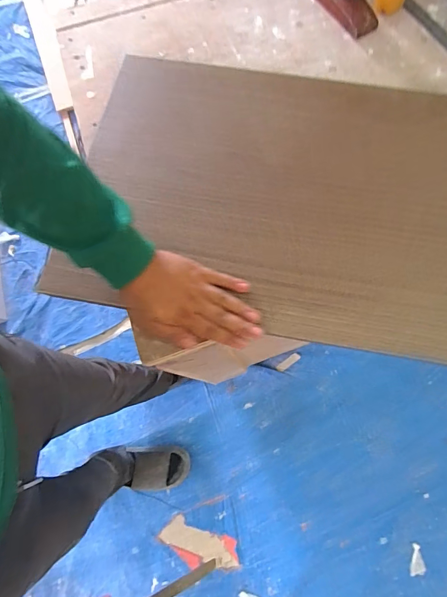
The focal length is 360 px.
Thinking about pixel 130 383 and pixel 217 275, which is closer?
pixel 217 275

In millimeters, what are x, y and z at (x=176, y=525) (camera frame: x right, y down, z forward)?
(-125, 669, 1123)

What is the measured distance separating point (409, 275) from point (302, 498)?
35.00 inches

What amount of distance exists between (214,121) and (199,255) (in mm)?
221

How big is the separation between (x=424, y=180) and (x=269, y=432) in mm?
901

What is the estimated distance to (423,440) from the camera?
108.9 cm

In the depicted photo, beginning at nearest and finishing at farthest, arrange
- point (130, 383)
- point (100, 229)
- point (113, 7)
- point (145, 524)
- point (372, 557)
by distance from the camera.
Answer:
point (100, 229) → point (113, 7) → point (130, 383) → point (372, 557) → point (145, 524)

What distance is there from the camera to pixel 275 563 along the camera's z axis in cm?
105.5

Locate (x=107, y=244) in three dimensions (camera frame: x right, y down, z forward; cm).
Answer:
(-11.8, -5.8, 40.0)

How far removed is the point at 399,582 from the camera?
997 millimetres

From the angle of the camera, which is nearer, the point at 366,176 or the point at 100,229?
the point at 100,229

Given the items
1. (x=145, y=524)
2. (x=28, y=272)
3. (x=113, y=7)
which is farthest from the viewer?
(x=28, y=272)

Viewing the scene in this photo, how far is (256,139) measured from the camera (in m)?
0.532

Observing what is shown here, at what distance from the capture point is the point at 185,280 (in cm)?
45.4

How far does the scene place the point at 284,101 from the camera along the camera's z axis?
544 millimetres

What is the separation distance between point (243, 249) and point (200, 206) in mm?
89

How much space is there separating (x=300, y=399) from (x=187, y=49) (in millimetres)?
978

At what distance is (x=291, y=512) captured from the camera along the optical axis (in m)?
1.081

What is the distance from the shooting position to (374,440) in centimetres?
109.8

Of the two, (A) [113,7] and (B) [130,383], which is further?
(B) [130,383]

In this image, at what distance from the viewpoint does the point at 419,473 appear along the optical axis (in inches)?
41.62

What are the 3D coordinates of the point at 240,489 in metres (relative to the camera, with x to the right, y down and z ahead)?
(0.062, 0.573, 1.118)

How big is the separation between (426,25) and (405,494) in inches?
45.90
